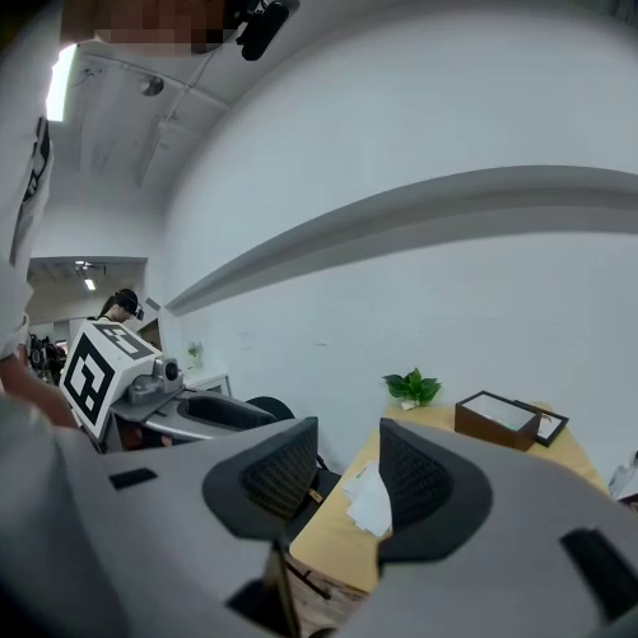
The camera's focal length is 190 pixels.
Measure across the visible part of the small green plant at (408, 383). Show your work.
True size ~ 18.5 cm
Edge pixels: (391, 374), (433, 397)
Size in pixels = sqrt((433 - 391)**2 + (397 - 374)**2) = 48 px
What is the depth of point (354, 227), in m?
0.763
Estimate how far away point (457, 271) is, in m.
0.604
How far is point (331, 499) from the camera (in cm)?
33.7
